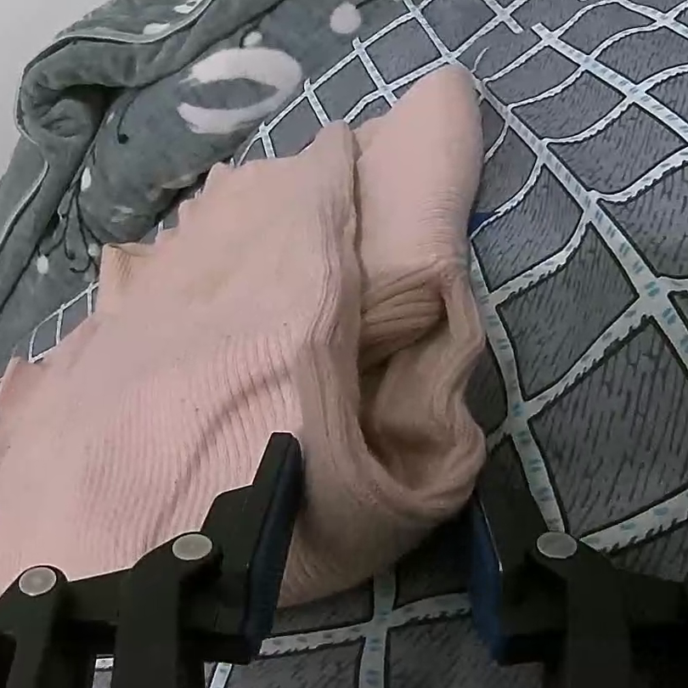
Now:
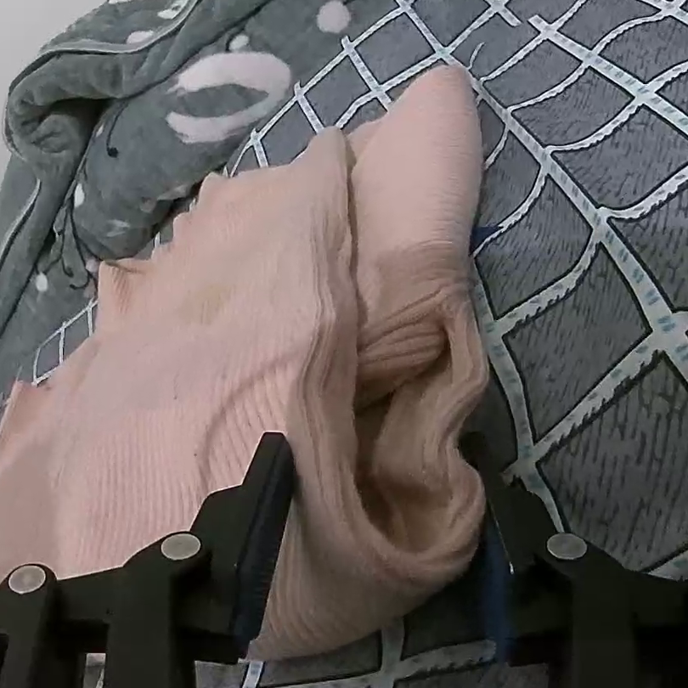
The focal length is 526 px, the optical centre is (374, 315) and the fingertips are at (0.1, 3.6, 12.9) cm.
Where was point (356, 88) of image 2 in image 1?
[364, 86]
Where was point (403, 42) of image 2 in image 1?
[411, 44]
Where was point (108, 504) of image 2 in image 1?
[103, 476]
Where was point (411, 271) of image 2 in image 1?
[412, 248]
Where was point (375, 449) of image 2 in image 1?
[376, 406]
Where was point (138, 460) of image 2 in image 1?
[136, 434]
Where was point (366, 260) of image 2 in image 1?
[369, 238]
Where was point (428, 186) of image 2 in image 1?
[430, 175]
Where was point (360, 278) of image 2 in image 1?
[364, 253]
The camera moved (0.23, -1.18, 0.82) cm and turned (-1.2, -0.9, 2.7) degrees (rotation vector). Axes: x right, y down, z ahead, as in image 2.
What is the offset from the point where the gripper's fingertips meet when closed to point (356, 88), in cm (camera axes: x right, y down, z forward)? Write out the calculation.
Match in image 1: (364, 86)
Lens distortion: too large to triangulate
Depth ≈ 27.5 cm
Right of the camera ≈ -1.0 cm
Down from the camera ≈ -12.7 cm
From the fingertips = (right, down, depth) - fingertips = (-1.0, -12.7, 27.5) - (0.1, 3.6, 12.9) = (-1.1, -16.3, 14.6) cm
Is that point where the fingertips would close? no
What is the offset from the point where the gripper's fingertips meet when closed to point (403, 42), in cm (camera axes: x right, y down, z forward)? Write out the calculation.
Match in image 1: (411, 44)
Lens distortion: too large to triangulate
Depth ≈ 26.6 cm
Right of the camera ≈ 1.6 cm
Down from the camera ≈ -15.3 cm
From the fingertips = (right, down, depth) - fingertips = (1.6, -15.3, 26.6) - (0.1, 3.6, 12.9) = (1.5, -18.9, 13.7) cm
Is that point where the fingertips would close? no
